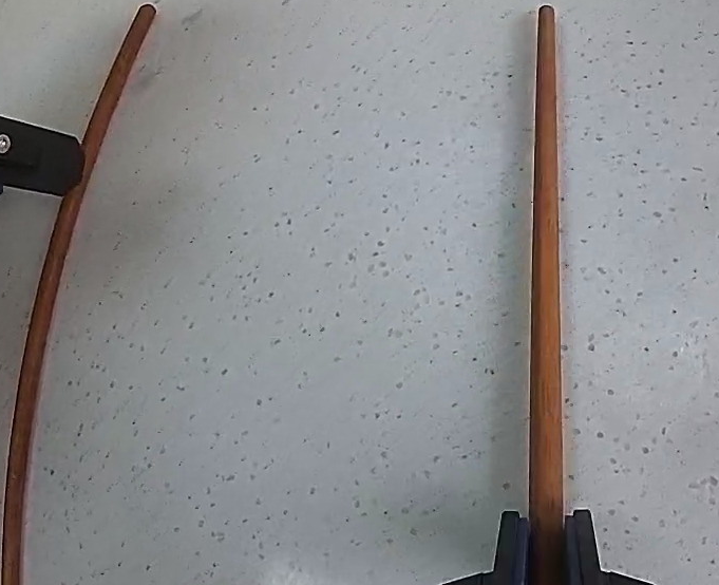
- point (294, 291) camera range (cm): 16.8
- farther object (point (382, 150) | point (649, 215)): point (382, 150)
- point (692, 206) z distance from camera (cm): 14.6
- Distance (point (294, 291), point (692, 206)) (cm): 10.3
- nearer the camera, point (560, 576) or point (394, 280): point (560, 576)
- line length point (231, 14) to point (382, 150) (cm): 10.3
- Distance (point (560, 576), point (394, 280)) (cm): 8.0
- camera range to point (231, 14) (cm): 23.1
